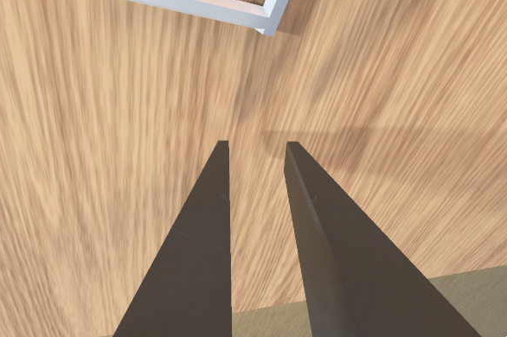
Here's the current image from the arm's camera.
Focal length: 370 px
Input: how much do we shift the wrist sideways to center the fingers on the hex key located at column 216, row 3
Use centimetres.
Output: Left: 1.1 centimetres.
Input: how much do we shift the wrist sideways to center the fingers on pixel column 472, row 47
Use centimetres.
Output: Right: 7.1 centimetres.
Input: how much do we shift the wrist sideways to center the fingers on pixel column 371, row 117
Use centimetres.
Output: Right: 4.2 centimetres.
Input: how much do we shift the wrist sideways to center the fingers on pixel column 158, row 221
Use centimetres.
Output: Left: 3.5 centimetres.
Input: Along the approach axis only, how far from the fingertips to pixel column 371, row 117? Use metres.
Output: 0.022 metres.
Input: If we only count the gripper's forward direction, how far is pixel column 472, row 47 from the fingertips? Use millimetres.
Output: 23 millimetres.
